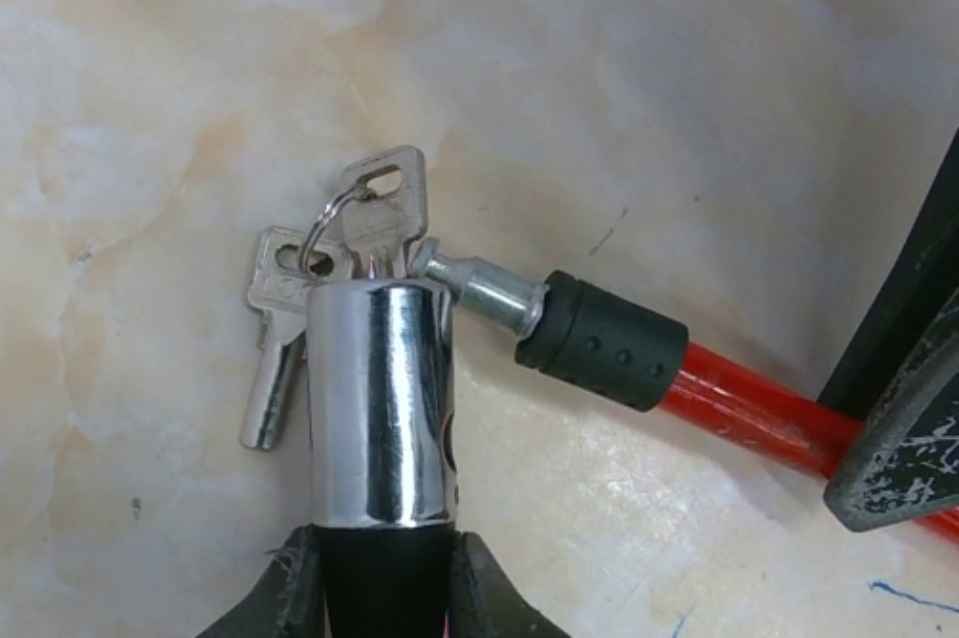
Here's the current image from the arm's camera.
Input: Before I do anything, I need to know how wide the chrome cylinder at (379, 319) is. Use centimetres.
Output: 2.3
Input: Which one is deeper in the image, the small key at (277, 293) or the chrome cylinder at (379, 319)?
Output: small key
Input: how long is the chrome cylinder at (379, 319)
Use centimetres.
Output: 3.9
